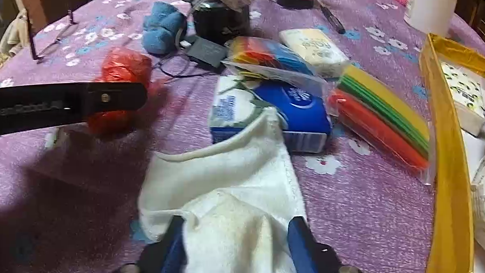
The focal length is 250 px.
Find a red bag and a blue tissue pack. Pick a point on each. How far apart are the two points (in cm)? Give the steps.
Red bag: pixel (121, 64), depth ~ 16.1 cm
Blue tissue pack: pixel (240, 99), depth ~ 15.3 cm
Gap across the image ~ 9.1 cm
Depth gap = 16.1 - 15.3 = 0.8 cm
Straight-line distance = sqrt(gap across the image**2 + depth gap**2) = sqrt(9.1**2 + 0.8**2) = 9.1 cm
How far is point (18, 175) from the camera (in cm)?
15.3
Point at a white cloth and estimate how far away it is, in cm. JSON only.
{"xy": [236, 194], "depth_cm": 13.1}
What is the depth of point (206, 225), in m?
0.105
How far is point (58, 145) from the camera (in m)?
0.171
